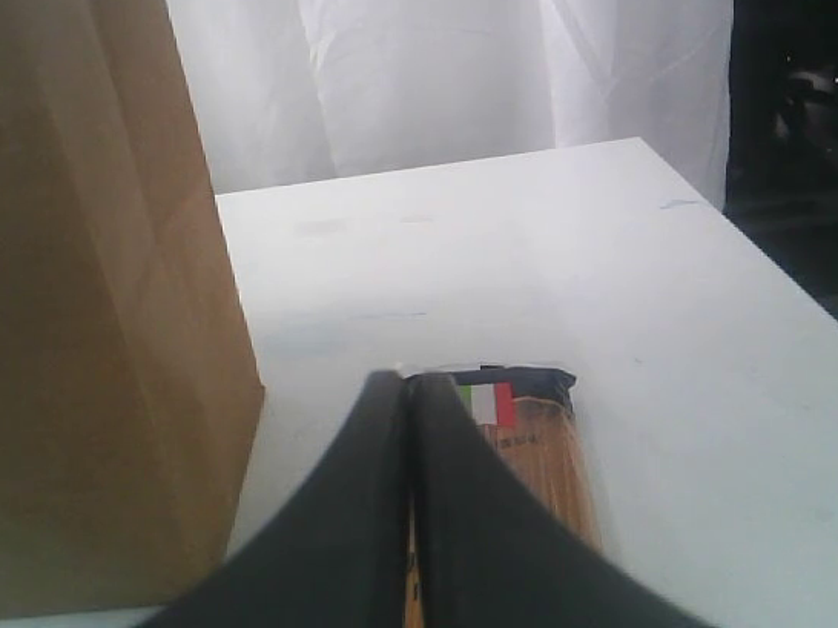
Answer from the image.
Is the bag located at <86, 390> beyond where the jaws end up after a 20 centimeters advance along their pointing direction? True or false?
false
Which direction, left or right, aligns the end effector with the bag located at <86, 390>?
left
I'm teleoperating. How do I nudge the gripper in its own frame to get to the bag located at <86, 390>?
left 10.9 centimeters, then down 7.1 centimeters, then forward 12.9 centimeters
